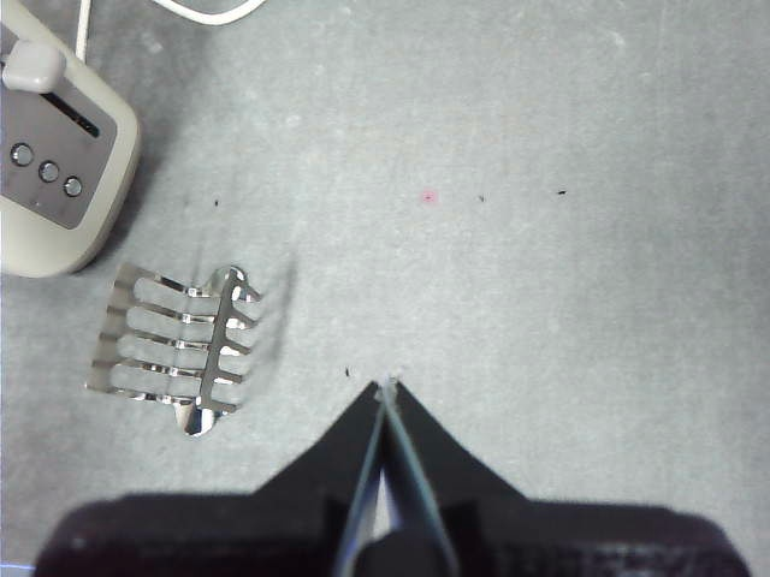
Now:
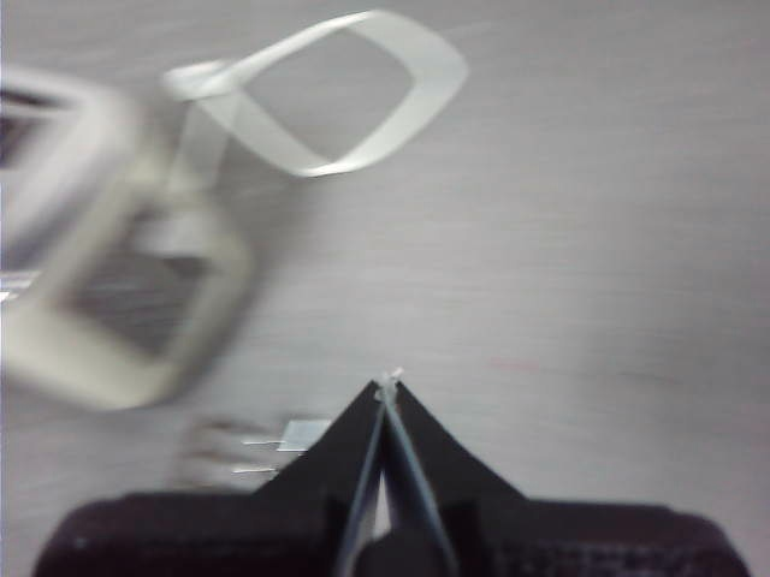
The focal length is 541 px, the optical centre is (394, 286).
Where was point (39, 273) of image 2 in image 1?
out of view
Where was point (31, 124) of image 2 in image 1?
out of view
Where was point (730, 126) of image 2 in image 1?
out of view
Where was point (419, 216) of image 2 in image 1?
[322, 60]
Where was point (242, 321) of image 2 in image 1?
[149, 186]
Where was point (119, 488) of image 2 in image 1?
[48, 357]
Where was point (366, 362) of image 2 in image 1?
[278, 212]
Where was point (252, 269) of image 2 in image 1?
[154, 133]
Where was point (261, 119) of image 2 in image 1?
out of view
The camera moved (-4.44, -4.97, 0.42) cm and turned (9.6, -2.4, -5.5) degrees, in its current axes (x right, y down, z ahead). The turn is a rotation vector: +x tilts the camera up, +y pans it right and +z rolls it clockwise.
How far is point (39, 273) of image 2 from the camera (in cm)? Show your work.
Same point in image 1: out of view, so can't triangulate
Estimated depth ≈ 25.8 cm
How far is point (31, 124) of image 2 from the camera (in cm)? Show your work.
Same point in image 1: out of view, so can't triangulate
Estimated depth ≈ 29.8 cm
